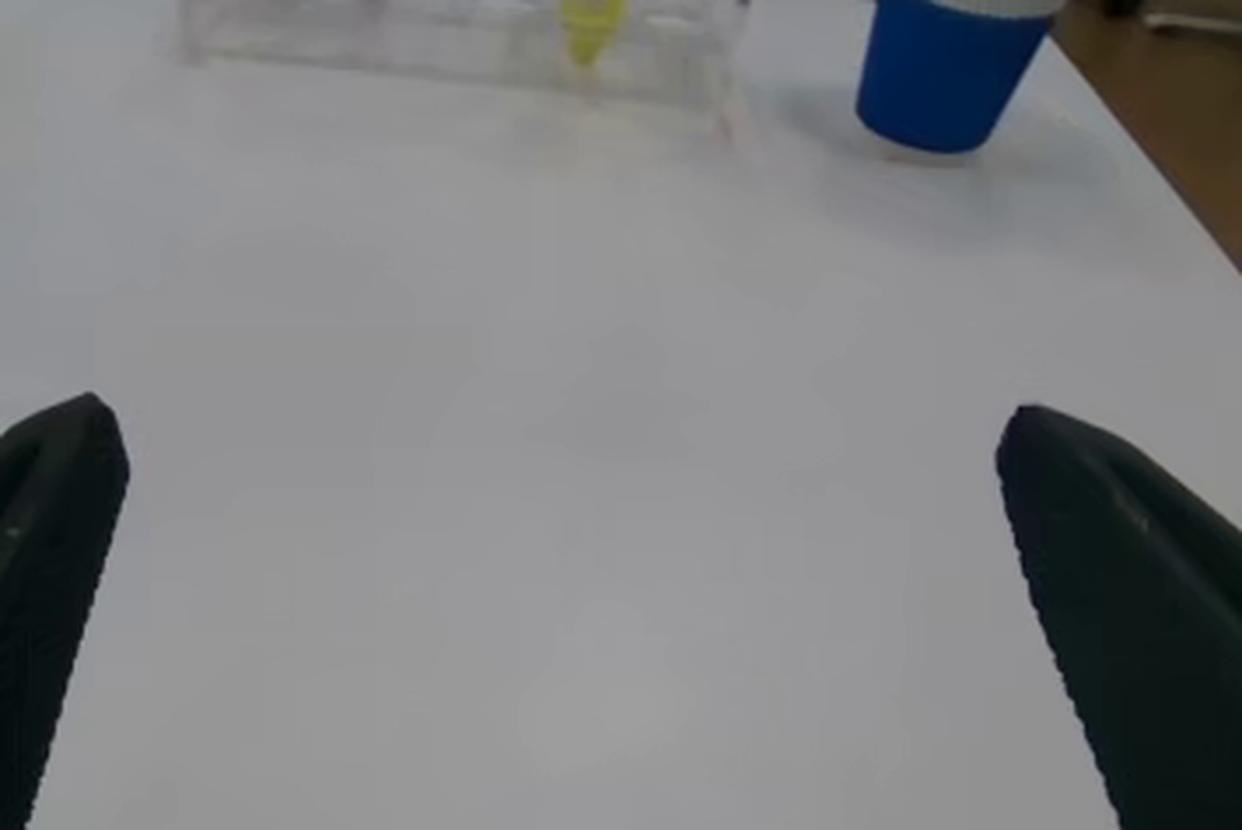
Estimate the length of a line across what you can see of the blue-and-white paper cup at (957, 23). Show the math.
Real span ≈ 6.5 cm
Opposite edges: (874, 7), (1039, 39)
Span in pixels = √((1039 - 874)² + (39 - 7)²) = 168 px
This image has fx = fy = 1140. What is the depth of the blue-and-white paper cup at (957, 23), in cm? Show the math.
Depth = focal length × real span / span in pixels = 1140 × 6.5 / 168 = 44.1 cm
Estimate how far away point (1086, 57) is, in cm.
249.1
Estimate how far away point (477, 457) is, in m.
0.330
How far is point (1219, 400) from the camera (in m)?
0.383
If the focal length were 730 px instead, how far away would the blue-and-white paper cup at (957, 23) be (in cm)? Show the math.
Depth = focal length × real span / span in pixels = 730 × 6.5 / 168 = 28.2 cm
